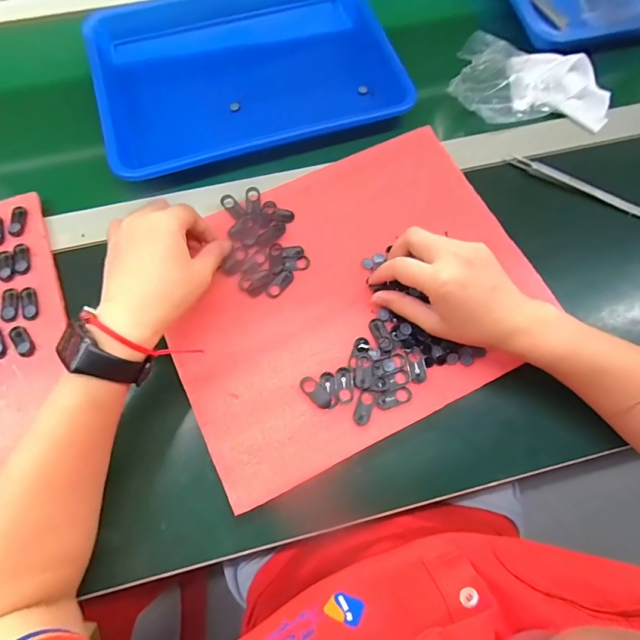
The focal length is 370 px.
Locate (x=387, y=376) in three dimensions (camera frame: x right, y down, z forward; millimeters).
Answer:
(59, 49, 325)

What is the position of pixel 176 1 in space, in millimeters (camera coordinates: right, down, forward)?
(-181, -402, 470)

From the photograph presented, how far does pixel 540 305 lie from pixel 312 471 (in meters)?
0.227

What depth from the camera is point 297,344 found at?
0.334 meters

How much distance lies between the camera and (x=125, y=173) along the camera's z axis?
1.262ft

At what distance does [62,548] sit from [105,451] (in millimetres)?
63

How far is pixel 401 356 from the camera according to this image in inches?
13.10

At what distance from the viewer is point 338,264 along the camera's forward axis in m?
0.360

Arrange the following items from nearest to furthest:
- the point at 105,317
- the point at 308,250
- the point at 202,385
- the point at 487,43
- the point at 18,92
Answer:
the point at 105,317 < the point at 202,385 < the point at 308,250 < the point at 487,43 < the point at 18,92

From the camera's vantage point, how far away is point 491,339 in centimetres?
29.7

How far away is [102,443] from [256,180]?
0.896 feet

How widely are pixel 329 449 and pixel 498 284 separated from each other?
0.627ft

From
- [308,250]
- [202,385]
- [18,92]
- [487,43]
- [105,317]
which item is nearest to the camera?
[105,317]

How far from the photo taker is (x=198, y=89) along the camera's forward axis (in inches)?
19.16

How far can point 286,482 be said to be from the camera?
11.86 inches

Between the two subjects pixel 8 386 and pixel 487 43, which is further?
pixel 487 43

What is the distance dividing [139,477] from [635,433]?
0.408 metres

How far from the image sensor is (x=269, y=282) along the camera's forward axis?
0.350 meters

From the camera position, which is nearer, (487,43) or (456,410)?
(456,410)

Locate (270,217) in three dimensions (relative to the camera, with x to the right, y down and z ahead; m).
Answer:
(-0.050, -0.102, 0.371)

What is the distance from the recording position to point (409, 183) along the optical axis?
390mm

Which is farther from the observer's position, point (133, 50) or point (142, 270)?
point (133, 50)

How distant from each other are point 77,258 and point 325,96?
344 millimetres
